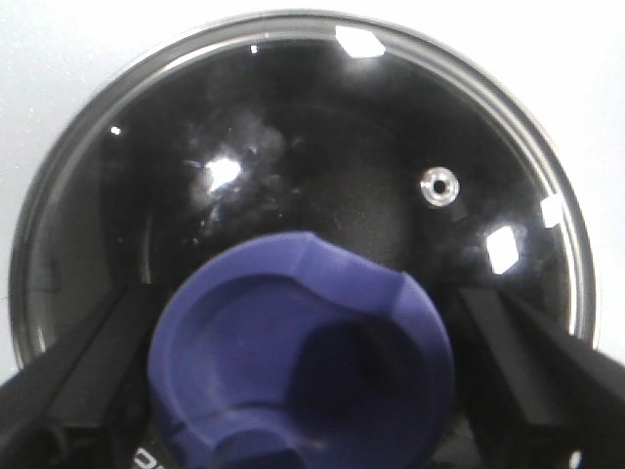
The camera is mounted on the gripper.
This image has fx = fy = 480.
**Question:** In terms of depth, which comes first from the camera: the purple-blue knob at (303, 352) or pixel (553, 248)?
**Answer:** The purple-blue knob at (303, 352)

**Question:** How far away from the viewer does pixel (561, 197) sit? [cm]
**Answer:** About 15.9 cm

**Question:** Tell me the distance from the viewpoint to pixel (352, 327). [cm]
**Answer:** About 8.5 cm

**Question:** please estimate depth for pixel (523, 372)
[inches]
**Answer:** About 3.2 in

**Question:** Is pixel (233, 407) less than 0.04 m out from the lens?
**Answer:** No

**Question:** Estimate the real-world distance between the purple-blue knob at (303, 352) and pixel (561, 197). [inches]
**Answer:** About 4.5 in

